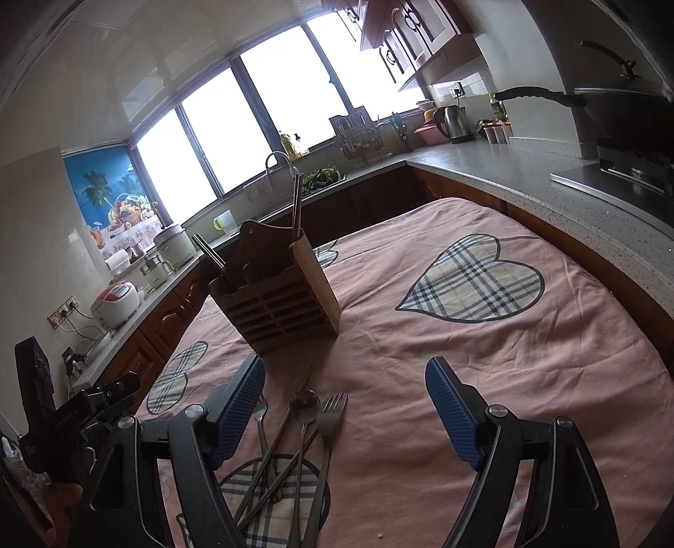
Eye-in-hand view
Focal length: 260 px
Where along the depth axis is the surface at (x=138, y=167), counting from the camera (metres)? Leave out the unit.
1.787
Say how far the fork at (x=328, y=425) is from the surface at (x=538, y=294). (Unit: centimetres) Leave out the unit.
27.0
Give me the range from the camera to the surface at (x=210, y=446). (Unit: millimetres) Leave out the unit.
62
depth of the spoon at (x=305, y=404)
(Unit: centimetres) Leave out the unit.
24.7
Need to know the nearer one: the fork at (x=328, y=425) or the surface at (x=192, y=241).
fork at (x=328, y=425)
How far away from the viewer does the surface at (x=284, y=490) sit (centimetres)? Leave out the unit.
18.4
